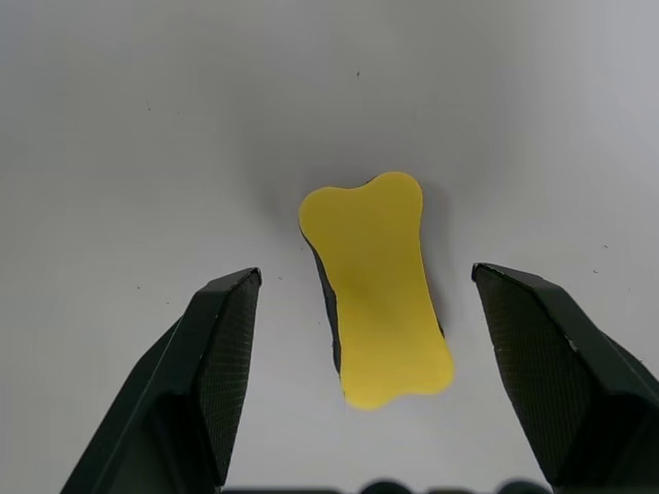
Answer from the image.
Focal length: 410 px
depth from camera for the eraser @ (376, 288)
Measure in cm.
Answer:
About 12.1 centimeters.
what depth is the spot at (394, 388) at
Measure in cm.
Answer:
About 12.4 centimeters.
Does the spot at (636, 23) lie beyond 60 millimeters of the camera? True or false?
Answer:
True.
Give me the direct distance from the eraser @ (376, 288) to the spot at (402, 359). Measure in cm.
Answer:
About 2.4 centimeters.
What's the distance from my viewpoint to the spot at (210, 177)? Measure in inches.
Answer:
About 5.0 inches.
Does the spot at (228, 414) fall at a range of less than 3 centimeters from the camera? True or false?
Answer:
False.
